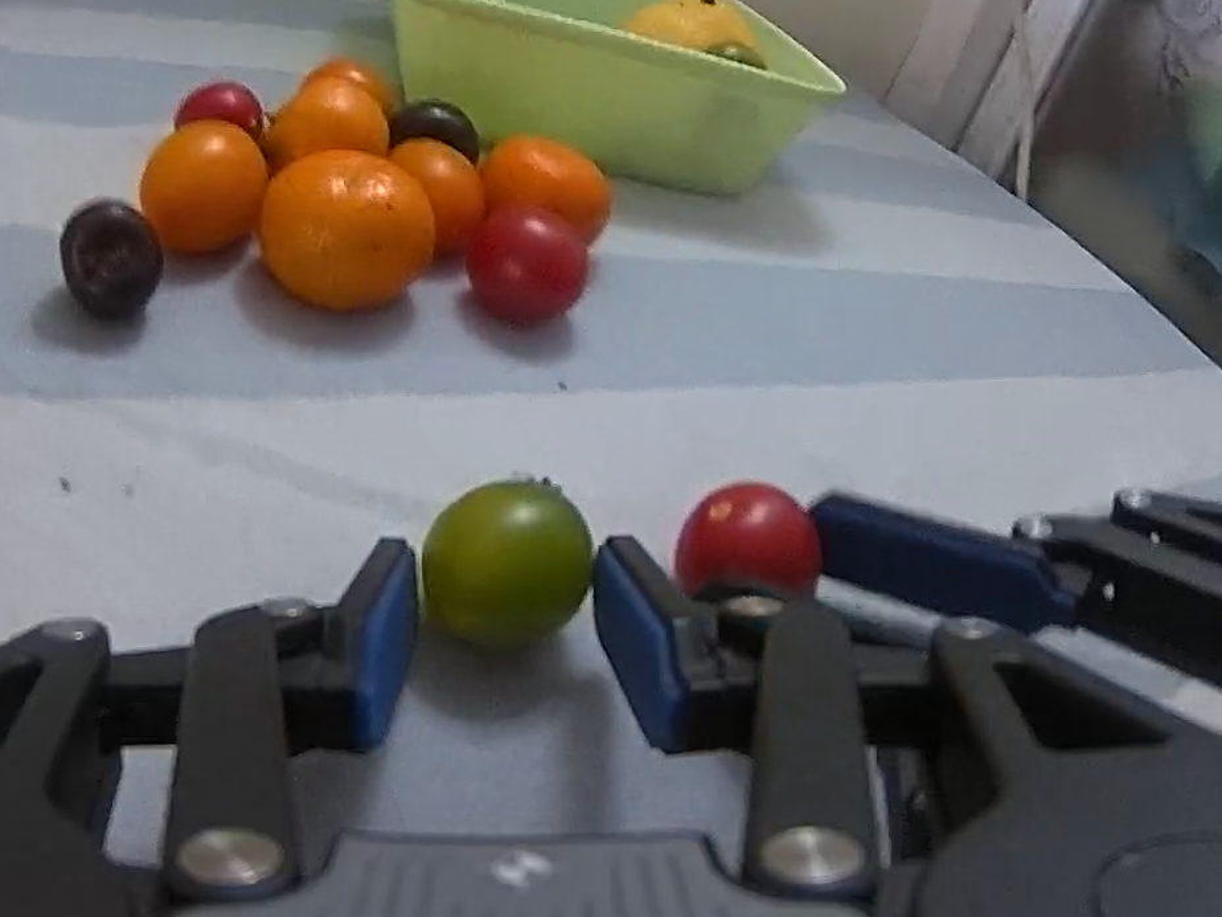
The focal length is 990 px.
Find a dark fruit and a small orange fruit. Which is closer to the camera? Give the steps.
Dark fruit: at (110, 250), depth ≈ 19.1 cm
Small orange fruit: at (345, 220), depth ≈ 21.2 cm
Comparison: 19.1 < 21.2
Answer: dark fruit
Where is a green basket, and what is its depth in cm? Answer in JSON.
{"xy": [507, 23], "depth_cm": 29.2}
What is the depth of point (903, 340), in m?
0.30
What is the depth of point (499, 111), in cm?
31.9
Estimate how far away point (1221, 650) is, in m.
0.13
